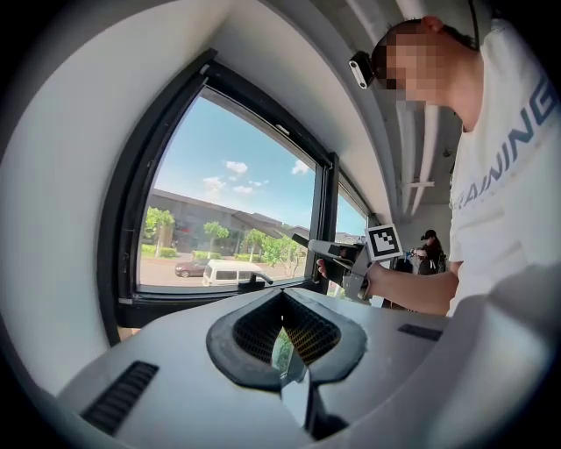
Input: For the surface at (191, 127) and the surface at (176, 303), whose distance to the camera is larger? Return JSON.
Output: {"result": "surface at (191, 127)"}
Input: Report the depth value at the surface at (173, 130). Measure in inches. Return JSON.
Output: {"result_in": 10.6}
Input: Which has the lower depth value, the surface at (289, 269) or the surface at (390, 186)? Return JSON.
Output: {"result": "surface at (289, 269)"}
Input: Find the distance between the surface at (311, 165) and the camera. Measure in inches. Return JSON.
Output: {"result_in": 31.6}
